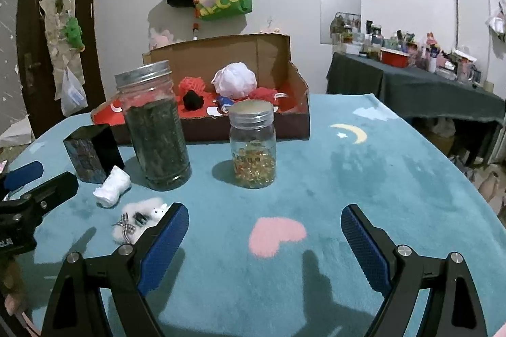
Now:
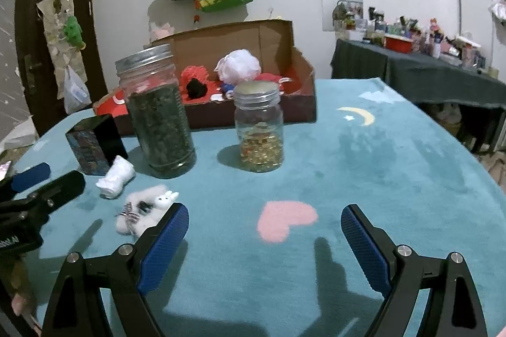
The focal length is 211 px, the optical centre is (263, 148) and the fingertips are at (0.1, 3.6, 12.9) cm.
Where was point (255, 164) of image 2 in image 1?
[249, 180]
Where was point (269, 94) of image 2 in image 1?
[263, 115]
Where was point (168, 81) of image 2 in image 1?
[166, 96]
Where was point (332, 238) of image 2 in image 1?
[320, 254]
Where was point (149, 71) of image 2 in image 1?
[148, 87]
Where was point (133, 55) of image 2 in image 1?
[133, 71]
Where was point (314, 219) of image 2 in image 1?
[303, 237]
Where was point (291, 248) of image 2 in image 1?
[281, 263]
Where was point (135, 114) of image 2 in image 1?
[133, 128]
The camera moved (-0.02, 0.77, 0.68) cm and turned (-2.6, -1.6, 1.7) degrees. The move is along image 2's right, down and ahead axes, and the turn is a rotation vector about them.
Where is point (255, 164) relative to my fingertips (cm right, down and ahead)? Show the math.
In image 1: (249, 180)
Lens distortion: small
With the camera's turn undone = (249, 180) rotated by (2.6, 1.6, -1.7) degrees = (256, 171)
Disparity in y = 171 - 164 = 7 px, too small to triangulate
Depth: about 19.5 cm
Right of the camera = (x - centre x) * depth / focal length = (255 - 263) * 19.5 / 211 = -0.7 cm
Down from the camera = (y - centre y) * depth / focal length = (164 - 148) * 19.5 / 211 = 1.5 cm
Offset = (right, down, depth) - fingertips = (-0.7, 1.5, 19.5) - (0.1, 3.6, 12.9) = (-0.8, -2.1, 6.6) cm
Between the fingers? no
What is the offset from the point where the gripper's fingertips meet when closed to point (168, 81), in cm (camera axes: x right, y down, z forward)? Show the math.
In image 1: (166, 96)
Lens distortion: too large to triangulate
Depth: about 16.5 cm
Right of the camera: about -8.4 cm
Down from the camera: about -6.0 cm
Offset = (right, down, depth) - fingertips = (-8.4, -6.0, 16.5) - (0.1, 3.6, 12.9) = (-8.5, -9.6, 3.6) cm
Between the fingers? no
